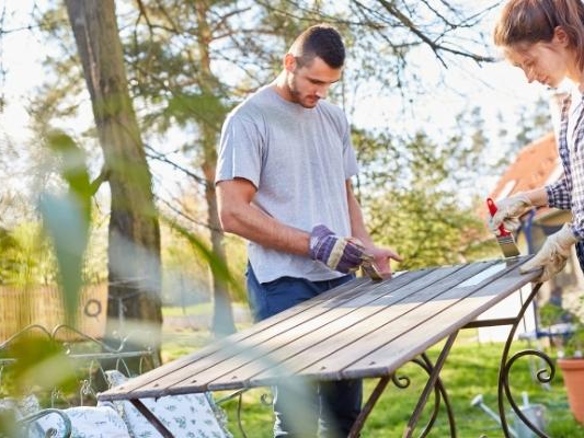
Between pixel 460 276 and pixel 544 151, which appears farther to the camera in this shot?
pixel 544 151

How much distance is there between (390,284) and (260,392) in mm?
4702

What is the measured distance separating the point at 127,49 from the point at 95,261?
14.4 ft

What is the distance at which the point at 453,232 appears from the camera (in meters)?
12.1

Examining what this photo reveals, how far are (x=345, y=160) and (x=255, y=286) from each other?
1.61 ft

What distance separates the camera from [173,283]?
1.16 ft

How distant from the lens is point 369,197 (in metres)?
7.64

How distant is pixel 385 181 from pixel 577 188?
498 cm

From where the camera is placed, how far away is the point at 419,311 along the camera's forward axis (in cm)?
152

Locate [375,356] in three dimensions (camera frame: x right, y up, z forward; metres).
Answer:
(0.11, -0.17, 1.17)

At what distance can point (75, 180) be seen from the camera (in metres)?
0.32

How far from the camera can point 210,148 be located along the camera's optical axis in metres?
1.67

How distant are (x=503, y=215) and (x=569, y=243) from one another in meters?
0.28

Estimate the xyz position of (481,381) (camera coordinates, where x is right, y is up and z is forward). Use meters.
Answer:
(1.58, -1.35, 7.70)

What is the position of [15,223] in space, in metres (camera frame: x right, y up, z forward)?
(-0.09, 0.00, 0.32)

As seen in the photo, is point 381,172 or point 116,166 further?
point 381,172

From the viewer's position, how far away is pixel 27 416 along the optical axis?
0.48 meters

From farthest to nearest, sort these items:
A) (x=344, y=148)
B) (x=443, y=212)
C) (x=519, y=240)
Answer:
(x=519, y=240)
(x=443, y=212)
(x=344, y=148)

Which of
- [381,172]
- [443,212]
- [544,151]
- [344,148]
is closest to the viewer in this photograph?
[344,148]

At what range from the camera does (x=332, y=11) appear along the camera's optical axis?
3241mm

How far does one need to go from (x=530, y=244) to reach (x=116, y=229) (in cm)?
1061

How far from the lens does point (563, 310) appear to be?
641 centimetres
